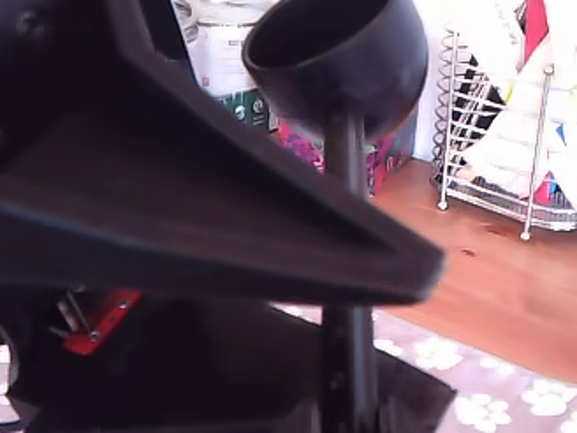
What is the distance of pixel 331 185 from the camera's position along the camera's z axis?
121 millimetres

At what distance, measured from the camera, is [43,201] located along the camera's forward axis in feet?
0.360

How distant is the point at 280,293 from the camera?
110 mm

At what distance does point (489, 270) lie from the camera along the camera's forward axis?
1.965 feet

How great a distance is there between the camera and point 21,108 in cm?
13.1

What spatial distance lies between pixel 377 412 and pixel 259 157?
0.043 m

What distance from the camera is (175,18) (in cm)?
22.7

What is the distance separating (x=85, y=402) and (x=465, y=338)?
1.316 ft

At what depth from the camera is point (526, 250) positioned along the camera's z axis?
627 millimetres

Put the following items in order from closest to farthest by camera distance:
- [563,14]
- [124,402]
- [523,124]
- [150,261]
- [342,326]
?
[150,261] → [342,326] → [124,402] → [563,14] → [523,124]

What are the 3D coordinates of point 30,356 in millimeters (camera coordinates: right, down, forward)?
(-53, 29, 166)

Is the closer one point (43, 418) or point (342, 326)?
point (342, 326)

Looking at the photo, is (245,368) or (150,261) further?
(245,368)

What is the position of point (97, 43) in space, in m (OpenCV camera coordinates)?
(-0.033, -0.030, 0.141)

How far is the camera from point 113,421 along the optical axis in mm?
148

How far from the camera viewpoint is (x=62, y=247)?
11.1 centimetres

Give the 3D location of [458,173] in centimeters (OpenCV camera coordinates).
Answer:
(14.7, -3.7, 68.2)

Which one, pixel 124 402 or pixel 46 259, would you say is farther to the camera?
pixel 124 402

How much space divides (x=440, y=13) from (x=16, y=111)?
623 millimetres

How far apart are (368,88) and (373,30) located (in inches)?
0.54

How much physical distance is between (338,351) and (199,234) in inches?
1.34

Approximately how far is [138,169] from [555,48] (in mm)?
494

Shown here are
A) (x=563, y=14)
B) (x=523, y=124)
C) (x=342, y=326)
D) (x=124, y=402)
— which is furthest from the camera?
(x=523, y=124)
